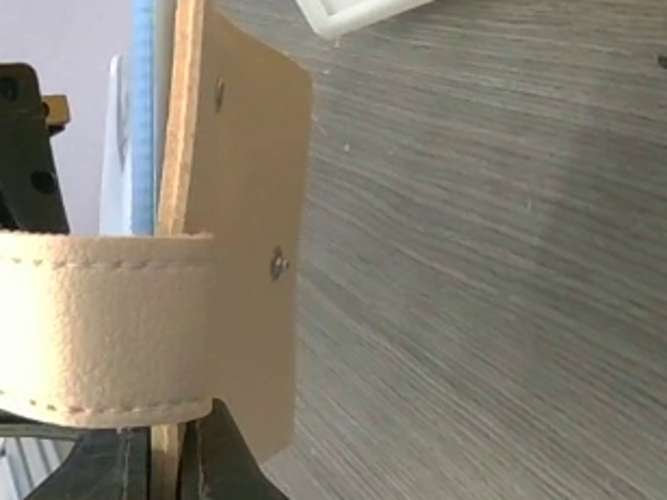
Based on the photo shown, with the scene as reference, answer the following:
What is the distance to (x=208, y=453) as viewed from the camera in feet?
0.35

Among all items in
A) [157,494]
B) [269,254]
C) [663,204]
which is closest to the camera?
[157,494]

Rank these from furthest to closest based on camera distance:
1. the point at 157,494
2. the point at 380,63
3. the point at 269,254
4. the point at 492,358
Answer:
1. the point at 380,63
2. the point at 492,358
3. the point at 269,254
4. the point at 157,494

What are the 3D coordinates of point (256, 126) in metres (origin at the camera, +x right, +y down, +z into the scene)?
(-0.012, -0.019, 0.144)

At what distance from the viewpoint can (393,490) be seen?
0.34 metres

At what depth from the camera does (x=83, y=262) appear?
99mm

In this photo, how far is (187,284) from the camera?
0.10 meters

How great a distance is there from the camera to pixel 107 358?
10.2 centimetres

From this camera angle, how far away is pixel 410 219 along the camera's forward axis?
37.8 centimetres

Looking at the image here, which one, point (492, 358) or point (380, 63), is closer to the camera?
point (492, 358)

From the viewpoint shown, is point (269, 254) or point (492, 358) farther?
point (492, 358)

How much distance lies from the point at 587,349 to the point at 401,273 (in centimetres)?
10.1

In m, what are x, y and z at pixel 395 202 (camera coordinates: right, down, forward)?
(0.023, -0.019, 0.390)

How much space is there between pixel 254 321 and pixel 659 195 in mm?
165

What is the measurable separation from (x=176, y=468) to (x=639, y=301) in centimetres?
19.9

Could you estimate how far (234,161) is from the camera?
135 millimetres

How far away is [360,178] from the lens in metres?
0.42

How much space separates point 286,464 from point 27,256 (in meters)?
0.32

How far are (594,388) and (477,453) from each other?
0.162ft

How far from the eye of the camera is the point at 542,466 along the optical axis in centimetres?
28.7

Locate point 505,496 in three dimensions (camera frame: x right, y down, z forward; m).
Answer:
(0.052, 0.077, 0.295)

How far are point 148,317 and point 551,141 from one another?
24.1cm

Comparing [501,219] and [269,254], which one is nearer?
[269,254]
